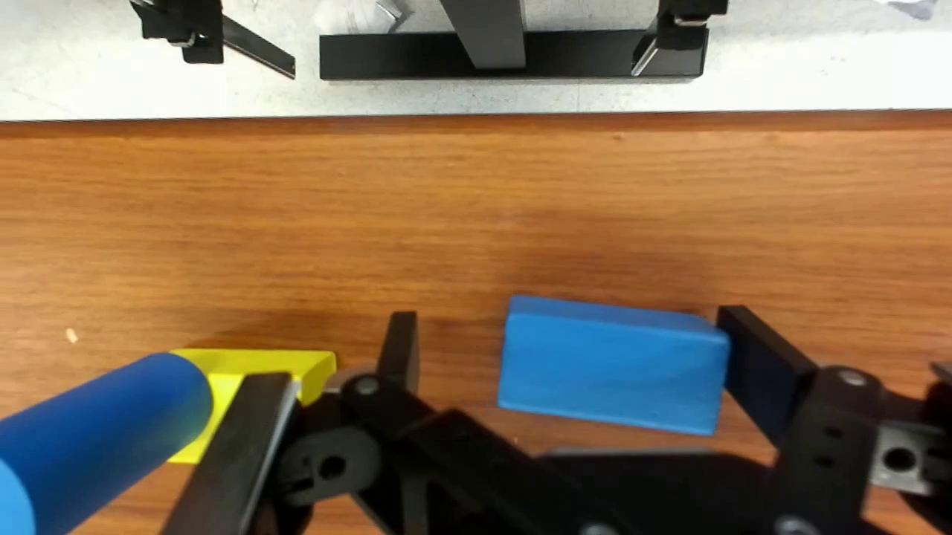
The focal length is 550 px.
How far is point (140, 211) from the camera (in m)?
0.200
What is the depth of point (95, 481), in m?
0.132
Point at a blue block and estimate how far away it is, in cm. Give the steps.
Pixel: (613, 365)
Edges: (503, 349), (724, 378)
Apparent size = √((724 - 503)² + (378 - 349)²) = 223 px
Physical size ≈ 5.9 cm
Depth = focal length × physical size / apparent size = 550 × 5.9 / 223 = 14.6 cm
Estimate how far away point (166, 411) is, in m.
0.157
